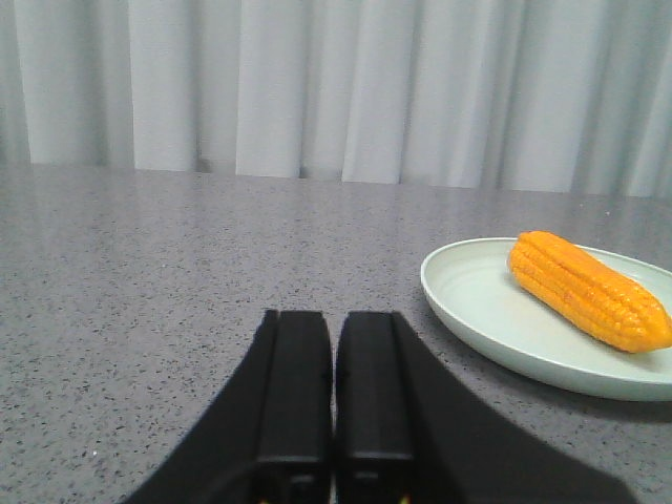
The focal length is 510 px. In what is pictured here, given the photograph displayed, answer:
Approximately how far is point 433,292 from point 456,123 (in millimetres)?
400

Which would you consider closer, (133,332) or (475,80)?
(133,332)

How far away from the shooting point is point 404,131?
2.309 feet

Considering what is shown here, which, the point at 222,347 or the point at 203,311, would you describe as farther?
the point at 203,311

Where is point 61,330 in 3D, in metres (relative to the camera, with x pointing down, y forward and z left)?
(0.061, 0.312, 0.165)

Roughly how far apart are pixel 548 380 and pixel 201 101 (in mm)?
587

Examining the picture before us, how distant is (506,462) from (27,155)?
78.7cm

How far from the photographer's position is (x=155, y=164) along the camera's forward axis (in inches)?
28.04

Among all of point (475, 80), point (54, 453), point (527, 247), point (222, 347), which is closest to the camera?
point (54, 453)

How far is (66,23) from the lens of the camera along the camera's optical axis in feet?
2.14

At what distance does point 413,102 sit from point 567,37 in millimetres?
206

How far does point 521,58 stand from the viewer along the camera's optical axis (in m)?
0.67

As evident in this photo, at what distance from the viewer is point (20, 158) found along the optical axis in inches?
28.02

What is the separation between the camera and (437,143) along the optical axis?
71.1 cm

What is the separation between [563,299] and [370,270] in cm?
14.6

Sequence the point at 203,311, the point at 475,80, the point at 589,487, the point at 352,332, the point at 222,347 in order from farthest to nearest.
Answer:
the point at 475,80 → the point at 203,311 → the point at 222,347 → the point at 352,332 → the point at 589,487

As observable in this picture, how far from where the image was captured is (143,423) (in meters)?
0.24

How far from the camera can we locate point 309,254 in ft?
1.48

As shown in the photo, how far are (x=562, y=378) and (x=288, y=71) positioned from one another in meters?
0.53

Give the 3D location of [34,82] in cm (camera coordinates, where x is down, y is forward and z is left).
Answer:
(-18.7, 66.4, 38.7)

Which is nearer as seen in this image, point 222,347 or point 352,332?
point 352,332

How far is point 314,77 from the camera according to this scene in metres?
0.69

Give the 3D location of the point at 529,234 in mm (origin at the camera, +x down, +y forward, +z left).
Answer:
(4, 389, -145)
